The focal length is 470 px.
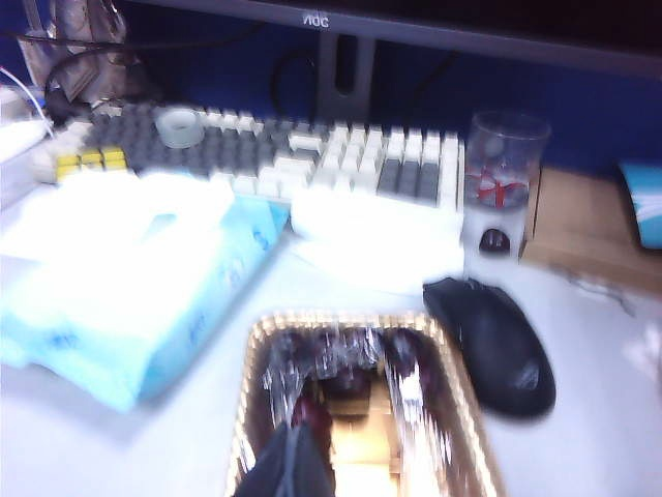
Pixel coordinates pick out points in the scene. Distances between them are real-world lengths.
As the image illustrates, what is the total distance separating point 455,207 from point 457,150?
9.6 cm

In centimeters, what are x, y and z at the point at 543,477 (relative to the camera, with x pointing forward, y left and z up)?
(27.0, -11.8, -13.2)

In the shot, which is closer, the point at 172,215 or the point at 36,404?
the point at 36,404

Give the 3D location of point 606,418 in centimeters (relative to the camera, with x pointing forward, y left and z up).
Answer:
(30.7, -17.5, -11.1)

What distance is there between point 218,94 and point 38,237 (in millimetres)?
377

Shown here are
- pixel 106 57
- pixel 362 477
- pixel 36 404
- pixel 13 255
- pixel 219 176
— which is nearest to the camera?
pixel 362 477

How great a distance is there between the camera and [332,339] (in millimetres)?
304

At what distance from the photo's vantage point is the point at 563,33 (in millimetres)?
370

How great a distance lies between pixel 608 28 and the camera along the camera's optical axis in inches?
14.16

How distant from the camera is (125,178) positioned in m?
0.38

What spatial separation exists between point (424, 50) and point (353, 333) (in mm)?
365

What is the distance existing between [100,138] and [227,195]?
0.784 ft

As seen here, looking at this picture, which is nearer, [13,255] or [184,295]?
[184,295]

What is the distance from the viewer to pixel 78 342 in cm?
28.1

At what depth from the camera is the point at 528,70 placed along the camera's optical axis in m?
0.51

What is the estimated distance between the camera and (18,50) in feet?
2.31

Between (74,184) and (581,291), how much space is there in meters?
0.44

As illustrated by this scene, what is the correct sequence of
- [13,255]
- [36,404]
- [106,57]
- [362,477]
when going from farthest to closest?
1. [106,57]
2. [13,255]
3. [36,404]
4. [362,477]

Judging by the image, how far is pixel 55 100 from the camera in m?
0.59

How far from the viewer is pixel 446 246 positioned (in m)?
0.42

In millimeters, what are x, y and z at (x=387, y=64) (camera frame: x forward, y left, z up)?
(551, -59, 213)

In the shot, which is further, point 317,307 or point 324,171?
point 324,171

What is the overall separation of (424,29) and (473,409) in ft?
0.98
